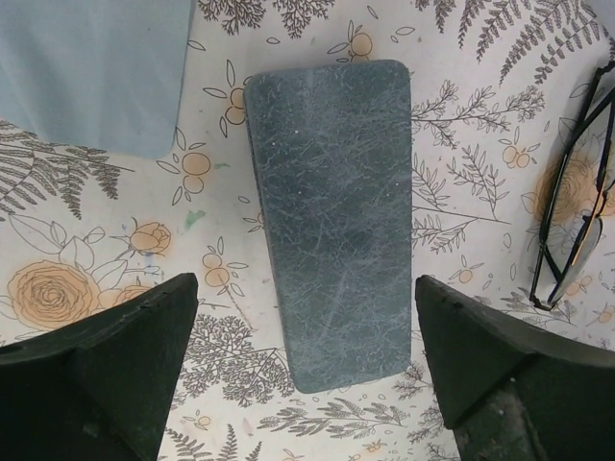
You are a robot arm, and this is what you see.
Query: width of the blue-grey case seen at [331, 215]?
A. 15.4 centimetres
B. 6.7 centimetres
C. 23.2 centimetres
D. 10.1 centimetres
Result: B.
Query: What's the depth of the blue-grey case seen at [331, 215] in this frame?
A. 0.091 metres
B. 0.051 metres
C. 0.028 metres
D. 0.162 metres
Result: D.
